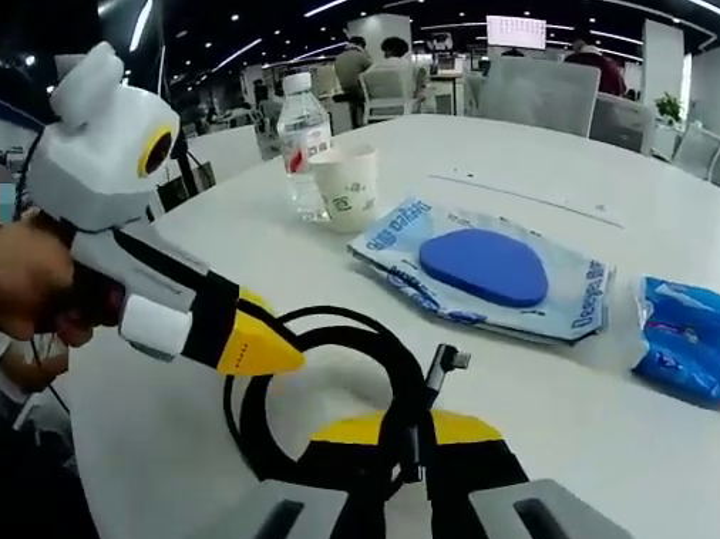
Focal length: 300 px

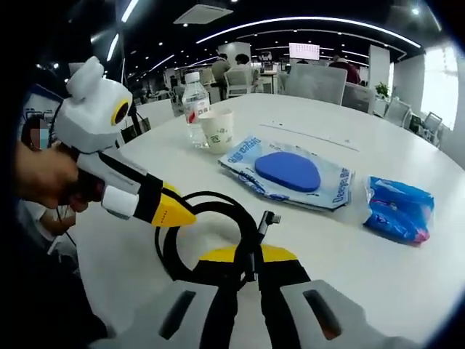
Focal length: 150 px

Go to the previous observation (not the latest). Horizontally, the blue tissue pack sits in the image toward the right.
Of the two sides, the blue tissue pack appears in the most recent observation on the right.
